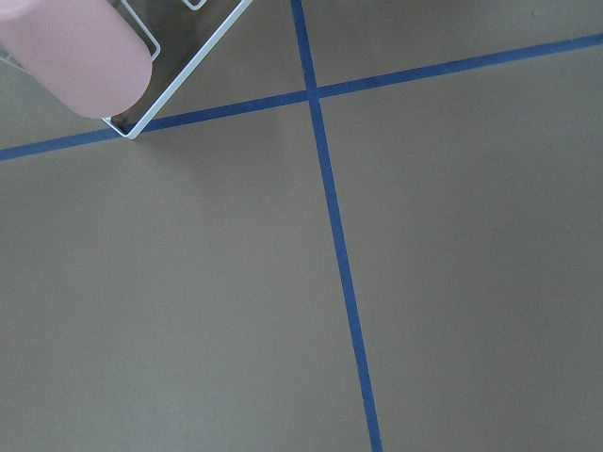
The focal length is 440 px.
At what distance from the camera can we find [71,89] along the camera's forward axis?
11.70 inches

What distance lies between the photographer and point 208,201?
15.78 inches

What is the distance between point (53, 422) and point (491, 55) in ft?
1.729

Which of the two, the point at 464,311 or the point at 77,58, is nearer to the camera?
the point at 77,58

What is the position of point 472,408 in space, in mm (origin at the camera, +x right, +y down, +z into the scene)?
(156, 165, 401)

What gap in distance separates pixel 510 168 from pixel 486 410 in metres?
0.222

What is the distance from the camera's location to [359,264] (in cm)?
39.9

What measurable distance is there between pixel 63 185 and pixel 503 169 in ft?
1.314

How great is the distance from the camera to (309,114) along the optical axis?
0.395 meters

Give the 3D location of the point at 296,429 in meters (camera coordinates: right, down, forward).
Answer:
(-0.005, 0.187, 0.407)

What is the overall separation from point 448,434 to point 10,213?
454 millimetres

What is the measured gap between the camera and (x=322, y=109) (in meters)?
0.395

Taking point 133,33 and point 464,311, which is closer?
point 133,33

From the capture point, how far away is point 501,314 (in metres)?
0.397

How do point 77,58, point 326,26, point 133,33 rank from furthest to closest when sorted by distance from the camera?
point 326,26 → point 133,33 → point 77,58

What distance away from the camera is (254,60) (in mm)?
395

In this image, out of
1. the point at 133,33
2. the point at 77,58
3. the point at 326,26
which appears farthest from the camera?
the point at 326,26

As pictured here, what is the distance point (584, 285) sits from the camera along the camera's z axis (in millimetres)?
394

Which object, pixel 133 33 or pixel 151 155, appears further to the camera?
pixel 151 155

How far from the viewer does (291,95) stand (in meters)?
0.395

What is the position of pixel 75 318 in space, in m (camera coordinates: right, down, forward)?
(-0.211, 0.084, 0.408)

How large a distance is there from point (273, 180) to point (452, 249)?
0.569ft

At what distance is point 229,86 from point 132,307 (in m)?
0.222
